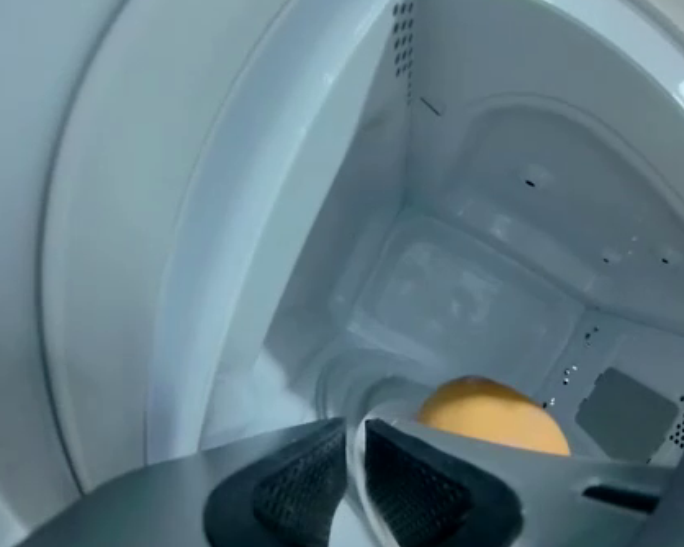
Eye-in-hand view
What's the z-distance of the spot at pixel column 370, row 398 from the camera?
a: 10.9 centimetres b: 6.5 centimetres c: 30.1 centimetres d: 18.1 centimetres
d: 18.1 centimetres
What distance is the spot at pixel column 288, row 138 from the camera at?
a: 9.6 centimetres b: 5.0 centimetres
b: 5.0 centimetres
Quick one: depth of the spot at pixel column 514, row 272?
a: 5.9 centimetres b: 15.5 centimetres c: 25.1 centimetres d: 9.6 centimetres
c: 25.1 centimetres
